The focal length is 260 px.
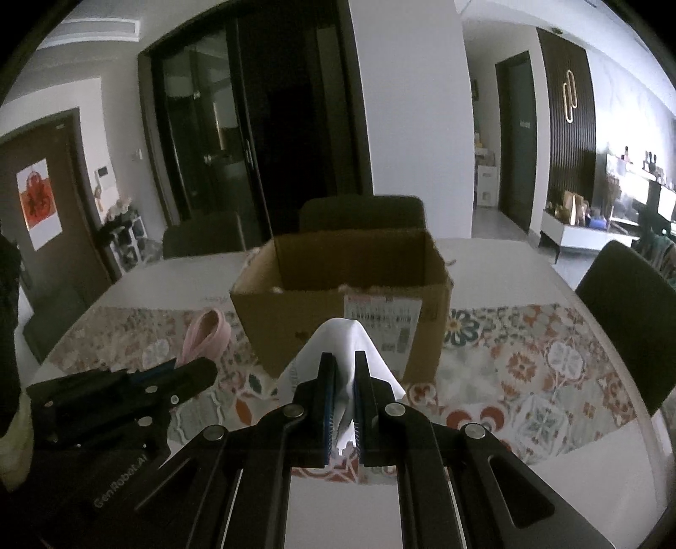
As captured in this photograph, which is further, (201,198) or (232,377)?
(201,198)

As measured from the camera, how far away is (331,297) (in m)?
0.249

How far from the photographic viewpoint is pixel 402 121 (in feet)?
3.756

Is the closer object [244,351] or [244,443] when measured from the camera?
[244,443]

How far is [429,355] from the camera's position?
11.04 inches

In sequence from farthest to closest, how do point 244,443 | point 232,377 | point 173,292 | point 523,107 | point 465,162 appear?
1. point 523,107
2. point 465,162
3. point 173,292
4. point 232,377
5. point 244,443

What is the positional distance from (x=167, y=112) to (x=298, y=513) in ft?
7.383

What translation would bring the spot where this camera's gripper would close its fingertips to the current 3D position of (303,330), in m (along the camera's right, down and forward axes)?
(-0.042, 0.007, 0.151)

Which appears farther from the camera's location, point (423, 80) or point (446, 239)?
point (423, 80)

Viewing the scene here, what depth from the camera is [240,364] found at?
382mm

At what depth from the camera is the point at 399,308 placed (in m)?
0.246

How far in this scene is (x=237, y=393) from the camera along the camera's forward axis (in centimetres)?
33.4

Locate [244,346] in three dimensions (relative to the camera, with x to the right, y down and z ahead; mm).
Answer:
(-165, 95, 415)

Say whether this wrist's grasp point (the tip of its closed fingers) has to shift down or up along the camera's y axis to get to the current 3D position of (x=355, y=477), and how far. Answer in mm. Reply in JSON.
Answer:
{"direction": "down", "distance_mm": 161}

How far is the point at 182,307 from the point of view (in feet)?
1.777

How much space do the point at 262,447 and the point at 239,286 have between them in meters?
0.251

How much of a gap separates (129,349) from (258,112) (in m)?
1.548

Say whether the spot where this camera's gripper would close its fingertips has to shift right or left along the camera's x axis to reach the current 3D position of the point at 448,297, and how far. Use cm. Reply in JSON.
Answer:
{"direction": "right", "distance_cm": 10.1}

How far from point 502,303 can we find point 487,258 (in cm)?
17.7

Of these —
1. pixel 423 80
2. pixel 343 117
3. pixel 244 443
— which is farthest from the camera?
pixel 343 117

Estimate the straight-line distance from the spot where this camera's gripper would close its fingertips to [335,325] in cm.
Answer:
2.0

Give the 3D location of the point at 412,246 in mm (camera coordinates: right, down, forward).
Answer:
(101, -62, 358)

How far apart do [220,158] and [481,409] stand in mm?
1901

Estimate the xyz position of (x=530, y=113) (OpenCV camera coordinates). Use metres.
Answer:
(2.015, -1.902, 1.736)

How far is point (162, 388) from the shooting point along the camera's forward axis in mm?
99

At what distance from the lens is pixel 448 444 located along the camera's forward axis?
0.211 ft

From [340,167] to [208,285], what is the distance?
47.74 inches
